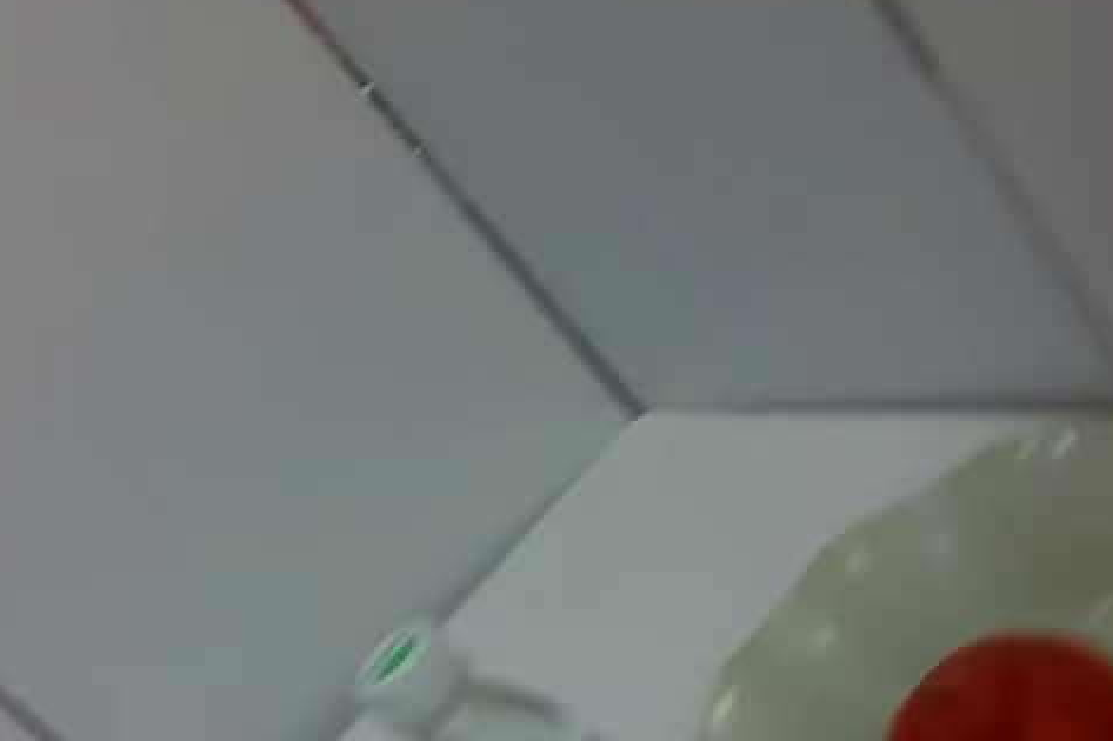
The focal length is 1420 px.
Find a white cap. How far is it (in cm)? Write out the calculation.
Pixel: (412, 673)
Endpoints: (375, 711), (445, 641)
Size in pixels = √((445 − 375)² + (711 − 641)²) = 99 px
True size ≈ 3.0 cm
Depth = focal length × true size / size in pixels = 1420 × 3.0 / 99 = 43.0 cm
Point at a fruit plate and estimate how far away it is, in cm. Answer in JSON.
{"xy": [1076, 532], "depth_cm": 50.3}
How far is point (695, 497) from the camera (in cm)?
79.2
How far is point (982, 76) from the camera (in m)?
0.511
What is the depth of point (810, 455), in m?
0.740
